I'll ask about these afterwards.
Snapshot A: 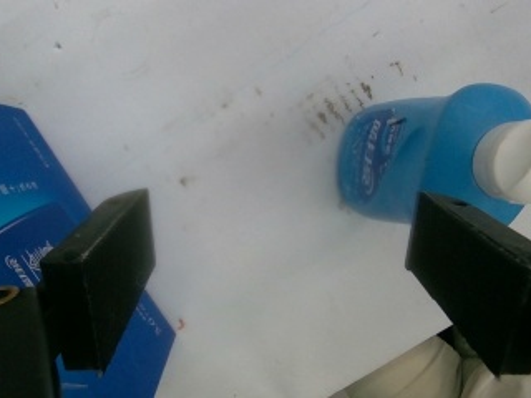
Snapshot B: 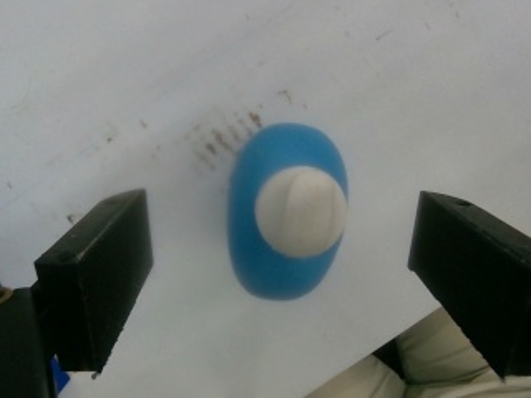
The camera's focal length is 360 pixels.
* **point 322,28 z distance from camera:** 0.31 m.
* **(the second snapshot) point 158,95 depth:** 0.30 m.
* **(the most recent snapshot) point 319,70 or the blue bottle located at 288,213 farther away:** Point 319,70.
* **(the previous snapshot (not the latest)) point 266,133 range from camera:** 0.32 m.
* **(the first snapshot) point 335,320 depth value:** 0.35 m.
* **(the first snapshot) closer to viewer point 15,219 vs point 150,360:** Point 15,219.
